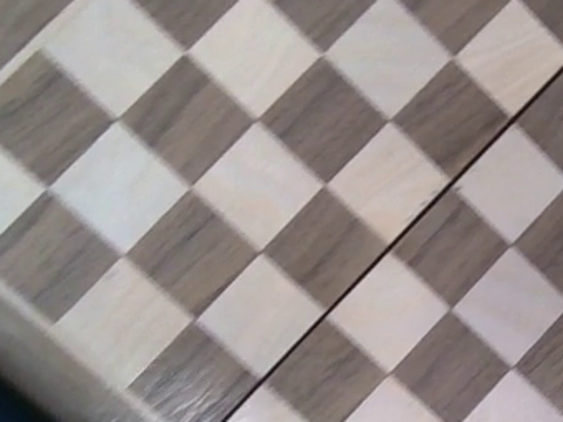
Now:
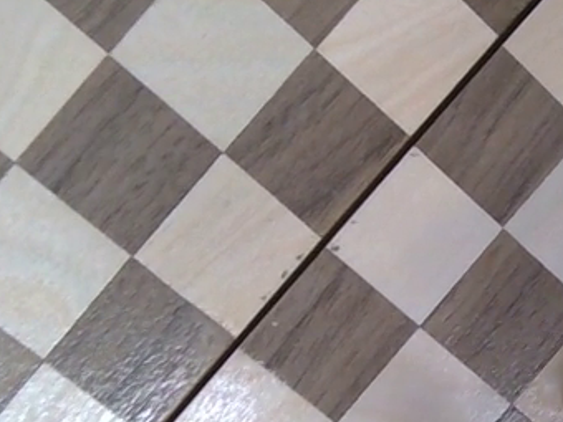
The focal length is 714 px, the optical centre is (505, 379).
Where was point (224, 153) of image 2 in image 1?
[391, 120]
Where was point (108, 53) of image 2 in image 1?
[322, 54]
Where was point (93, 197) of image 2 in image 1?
[305, 144]
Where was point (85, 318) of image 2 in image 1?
[291, 225]
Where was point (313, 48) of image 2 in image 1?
[452, 58]
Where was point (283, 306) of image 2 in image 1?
[422, 225]
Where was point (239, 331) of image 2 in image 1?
[392, 240]
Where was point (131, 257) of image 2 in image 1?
[325, 185]
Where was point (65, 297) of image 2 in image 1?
[279, 209]
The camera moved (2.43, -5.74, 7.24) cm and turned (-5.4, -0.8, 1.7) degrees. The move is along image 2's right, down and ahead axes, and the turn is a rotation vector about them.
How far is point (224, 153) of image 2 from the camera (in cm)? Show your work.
Match in image 1: (391, 120)
Lens distortion: small
Without the rotation = (391, 120) rotated by (5.4, 0.8, -1.7) degrees = (388, 45)
Shift in x = 388 - 224 = 164 px
Pixels from centre = 388 - 505 = -117 px
Depth = (focal length * move right - pixels from centre * move ahead) / shift = (714 * 2.43 - (-117) * 7.24) / 164 = (1735.02 - (-847.08)) / 164 = 2582.1 / 164 = 15.7 cm
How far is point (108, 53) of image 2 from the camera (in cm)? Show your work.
Match in image 1: (322, 54)
Lens distortion: too large to triangulate
Estimated depth: about 15.0 cm
